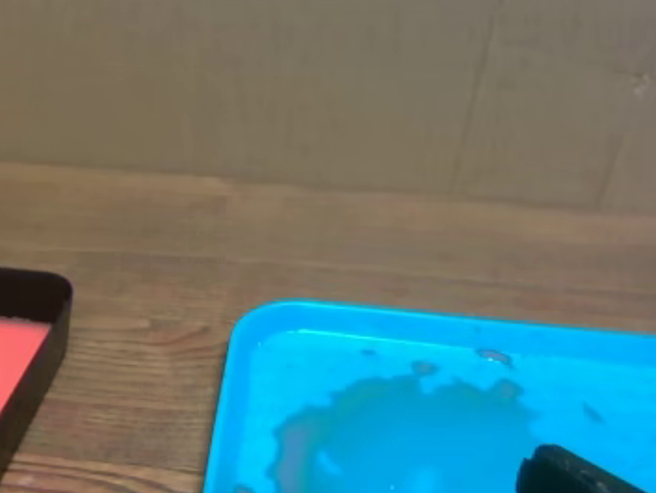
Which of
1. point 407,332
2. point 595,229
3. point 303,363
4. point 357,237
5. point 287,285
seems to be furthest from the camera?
point 595,229

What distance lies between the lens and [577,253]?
22.05 inches

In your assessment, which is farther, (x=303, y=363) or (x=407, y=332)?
(x=407, y=332)

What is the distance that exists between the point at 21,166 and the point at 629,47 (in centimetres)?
58.6

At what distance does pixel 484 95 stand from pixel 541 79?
5.1cm

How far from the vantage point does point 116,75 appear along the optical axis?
57.3 cm

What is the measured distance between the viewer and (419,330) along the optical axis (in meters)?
0.41

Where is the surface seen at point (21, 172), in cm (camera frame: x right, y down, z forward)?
(-31.2, -7.6, 57.6)

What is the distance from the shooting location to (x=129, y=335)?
1.228ft

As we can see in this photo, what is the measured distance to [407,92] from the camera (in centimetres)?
59.4

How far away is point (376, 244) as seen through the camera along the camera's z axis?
52.8 centimetres

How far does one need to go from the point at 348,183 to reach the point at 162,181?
0.622 feet

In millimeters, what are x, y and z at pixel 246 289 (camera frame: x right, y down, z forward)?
(-61, 31, 439)

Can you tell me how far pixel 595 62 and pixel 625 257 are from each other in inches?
7.01

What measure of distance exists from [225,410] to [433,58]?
1.309ft

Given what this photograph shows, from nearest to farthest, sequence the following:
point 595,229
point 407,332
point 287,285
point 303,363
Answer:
point 303,363
point 407,332
point 287,285
point 595,229

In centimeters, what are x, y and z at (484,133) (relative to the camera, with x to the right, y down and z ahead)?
(14.6, -10.9, 61.5)

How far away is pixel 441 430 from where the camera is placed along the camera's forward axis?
1.118 feet

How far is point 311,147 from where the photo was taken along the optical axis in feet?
2.02

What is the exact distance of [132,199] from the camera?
549 millimetres

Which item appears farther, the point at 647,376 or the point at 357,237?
the point at 357,237

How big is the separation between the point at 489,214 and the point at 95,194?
37.7 cm

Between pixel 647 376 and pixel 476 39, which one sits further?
pixel 476 39
